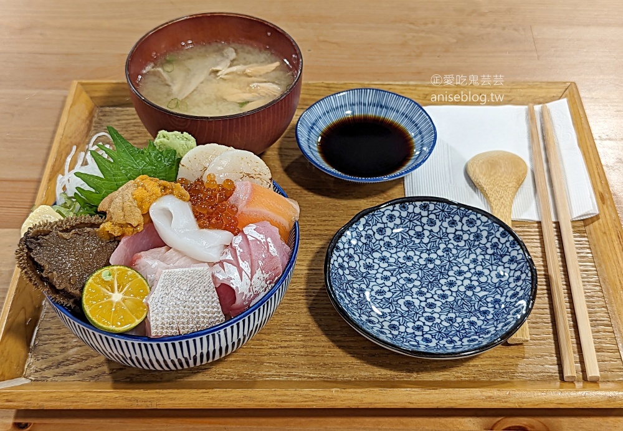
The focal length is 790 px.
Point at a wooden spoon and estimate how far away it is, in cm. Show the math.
Position in the image: (501, 194)
Endpoints: (493, 151), (523, 342)
Apparent span = √((523 - 493)² + (342 - 151)²) = 193 px
Physical span ≈ 13.2 cm
Depth = focal length × physical span / apparent span = 790 × 13.2 / 193 = 54.0 cm
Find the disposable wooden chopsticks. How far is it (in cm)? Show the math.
Position in the image: (552, 254)
Endpoints: (529, 106), (570, 380)
Apparent span = √((570 - 529)² + (380 - 106)²) = 277 px
Physical span ≈ 17.4 cm
Depth = focal length × physical span / apparent span = 790 × 17.4 / 277 = 49.6 cm
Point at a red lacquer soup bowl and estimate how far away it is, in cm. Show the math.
Position in the image: (220, 126)
Endpoints: (129, 54), (297, 103)
Apparent span = √((297 - 129)² + (103 - 54)²) = 175 px
Physical span ≈ 12.0 cm
Depth = focal length × physical span / apparent span = 790 × 12.0 / 175 = 54.2 cm
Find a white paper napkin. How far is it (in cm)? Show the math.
Position in the image: (499, 136)
Endpoints: (434, 150), (585, 166)
Apparent span = √((585 - 434)² + (166 - 150)²) = 152 px
Physical span ≈ 11.0 cm
Depth = focal length × physical span / apparent span = 790 × 11.0 / 152 = 57.2 cm
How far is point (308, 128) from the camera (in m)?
0.565
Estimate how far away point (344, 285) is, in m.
0.482
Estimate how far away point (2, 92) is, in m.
0.670
